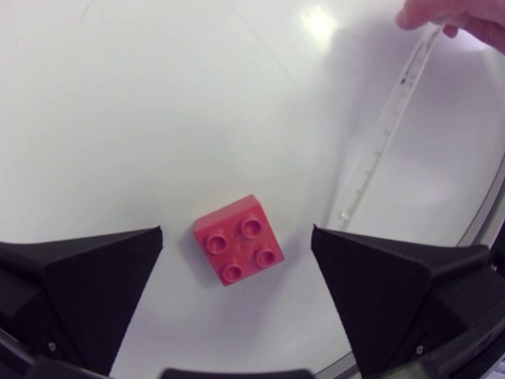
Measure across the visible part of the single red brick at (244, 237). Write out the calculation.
Real span ≈ 3.1 cm
Opposite edges: (205, 256), (269, 226)
Apparent span = √((269 − 205)² + (256 − 226)²) = 71 px
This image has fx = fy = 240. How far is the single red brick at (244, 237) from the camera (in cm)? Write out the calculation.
Distance from the camera = focal length × real span ÷ apparent span = 240 × 3.1 ÷ 71 = 10.5 cm
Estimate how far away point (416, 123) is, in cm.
12.6
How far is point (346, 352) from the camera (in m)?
0.142
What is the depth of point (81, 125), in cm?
10.6
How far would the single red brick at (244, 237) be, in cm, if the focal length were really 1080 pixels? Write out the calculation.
Distance from the camera = focal length × real span ÷ apparent span = 1080 × 3.1 ÷ 71 = 47.2 cm
